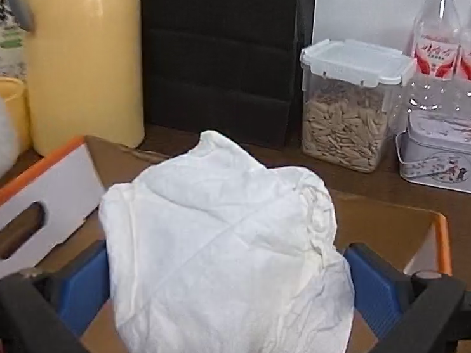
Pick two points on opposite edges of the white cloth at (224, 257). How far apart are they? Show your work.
Actual size ≈ 6.8 cm
Opposite edges: (107, 247), (348, 268)
Size in pixels = √((348 − 107)² + (268 − 247)²) = 242 px
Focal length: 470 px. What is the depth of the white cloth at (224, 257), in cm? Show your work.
Distance from the camera = focal length × actual size ÷ size in pixels = 470 × 6.8 ÷ 242 = 13.2 cm
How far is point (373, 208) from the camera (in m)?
0.361
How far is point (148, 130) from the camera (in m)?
0.621
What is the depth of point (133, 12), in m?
0.496
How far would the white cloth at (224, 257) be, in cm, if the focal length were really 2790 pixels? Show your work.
Distance from the camera = focal length × actual size ÷ size in pixels = 2790 × 6.8 ÷ 242 = 78.4 cm
